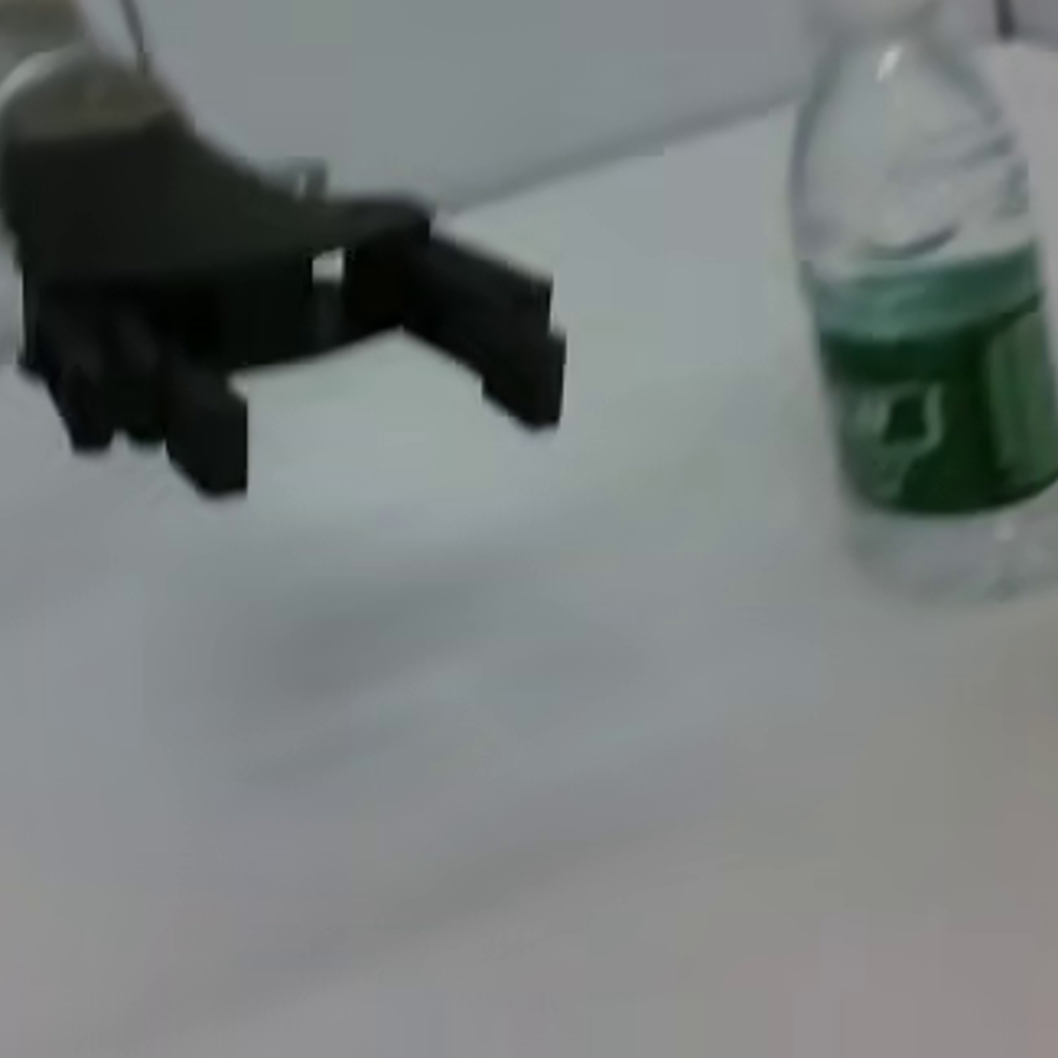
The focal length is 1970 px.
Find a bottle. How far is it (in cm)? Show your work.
Position in the image: (913, 183)
Edges: (801, 280), (1035, 239)
Span in pixels = sqrt((1035 - 801)^2 + (280 - 239)^2) = 238 px
Actual span ≈ 5.8 cm
Distance = focal length * actual span / span in pixels = 1970 * 5.8 / 238 = 48.0 cm
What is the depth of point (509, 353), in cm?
44.3
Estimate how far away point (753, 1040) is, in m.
0.398
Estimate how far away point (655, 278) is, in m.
0.791
